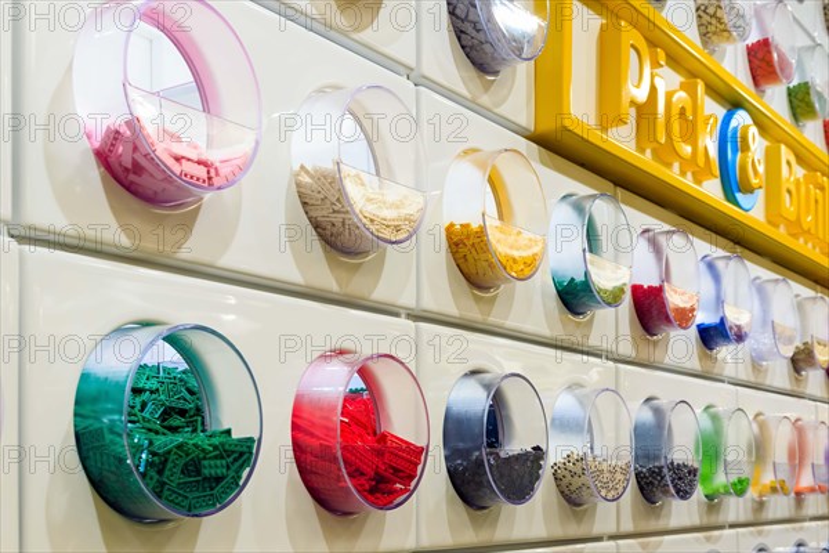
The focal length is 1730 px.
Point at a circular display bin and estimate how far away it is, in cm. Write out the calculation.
Pixel: (167, 422)
Endpoints: (151, 325), (184, 517)
Span in pixels = √((184 − 151)² + (517 − 325)²) = 195 px
Actual span ≈ 30.0 cm
Depth = focal length × actual span / span in pixels = 1730 × 30.0 / 195 = 266.2 cm
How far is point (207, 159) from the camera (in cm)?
277.8
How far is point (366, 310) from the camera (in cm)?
337.7
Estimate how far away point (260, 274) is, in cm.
303.5
